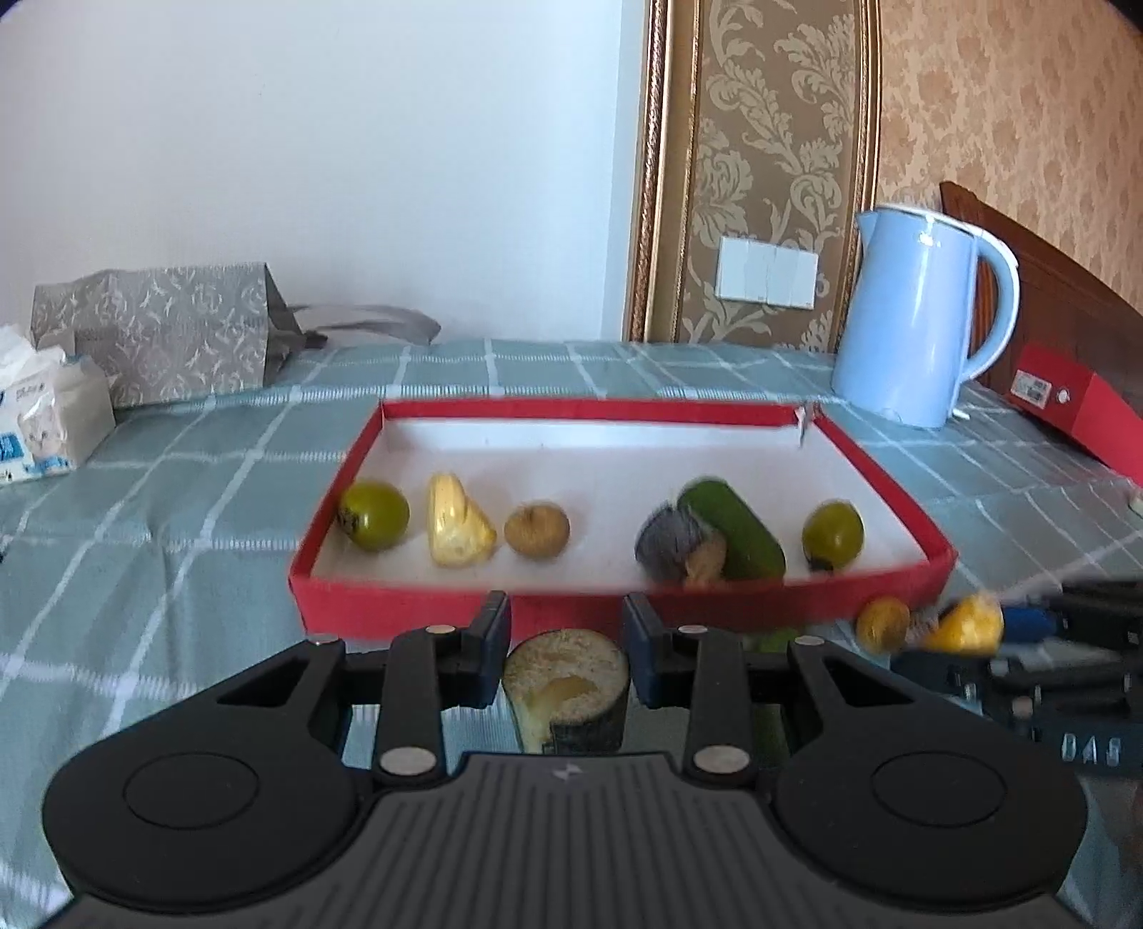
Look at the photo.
### If the robot turns its camera a little to the left, does the cucumber at pixel (x=756, y=556) move toward the middle of the view?
no

### Is the light blue kettle at pixel (x=902, y=349) most distant from the left or right edge of the photo?
left

### Sweeping your eyes across the image from left to right, which do you reach first, the small brown fruit at pixel (x=537, y=530) or the cucumber at pixel (x=756, y=556)?
the small brown fruit

### If the robot pushed the yellow fruit at pixel (x=883, y=620) sideways toward the small brown fruit at pixel (x=537, y=530), would it push to the left or right, as seen by the camera?
left

### Scanning this image left to right, as in English, would you reach the light blue kettle at pixel (x=902, y=349) after or before the centre?
after

### If you stood beside the camera facing the same way as the lens, which side is the yellow fruit at pixel (x=883, y=620) on, right or left?
right

